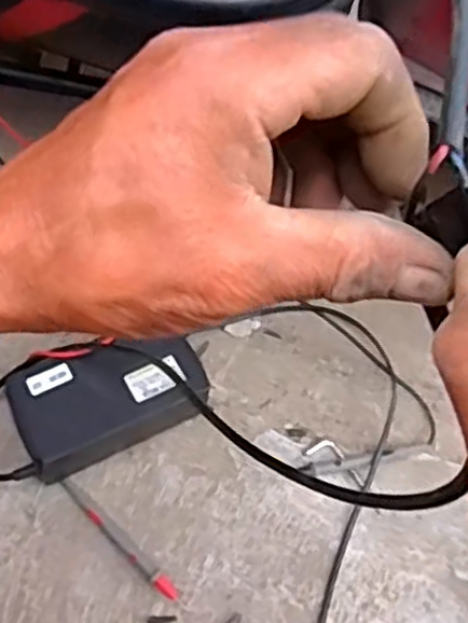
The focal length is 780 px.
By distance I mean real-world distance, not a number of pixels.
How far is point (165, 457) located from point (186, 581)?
0.328 ft

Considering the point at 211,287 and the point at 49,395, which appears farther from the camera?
the point at 49,395

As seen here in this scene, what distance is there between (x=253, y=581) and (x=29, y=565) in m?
0.175

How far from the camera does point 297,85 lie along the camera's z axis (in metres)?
0.195

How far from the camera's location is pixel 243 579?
62.8 cm

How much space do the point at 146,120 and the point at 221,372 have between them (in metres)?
0.529

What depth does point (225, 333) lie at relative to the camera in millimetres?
721

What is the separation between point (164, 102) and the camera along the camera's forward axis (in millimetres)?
192

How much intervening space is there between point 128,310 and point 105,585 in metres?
0.463

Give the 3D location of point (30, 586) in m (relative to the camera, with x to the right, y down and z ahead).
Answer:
(-0.158, 0.211, 0.603)

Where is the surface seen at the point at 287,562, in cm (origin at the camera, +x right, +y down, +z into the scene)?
(3.9, 19.6, 64.0)

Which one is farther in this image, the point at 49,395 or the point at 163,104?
the point at 49,395

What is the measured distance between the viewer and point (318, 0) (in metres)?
0.425

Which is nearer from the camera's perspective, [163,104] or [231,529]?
[163,104]

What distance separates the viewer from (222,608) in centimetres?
61.5

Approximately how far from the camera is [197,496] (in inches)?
25.68

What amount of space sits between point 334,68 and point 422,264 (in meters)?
0.056

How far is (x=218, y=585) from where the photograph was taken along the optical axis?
0.622 meters

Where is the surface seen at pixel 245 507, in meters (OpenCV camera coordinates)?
(0.007, 0.158, 0.655)

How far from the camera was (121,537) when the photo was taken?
626 millimetres

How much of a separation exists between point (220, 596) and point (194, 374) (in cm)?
17.0
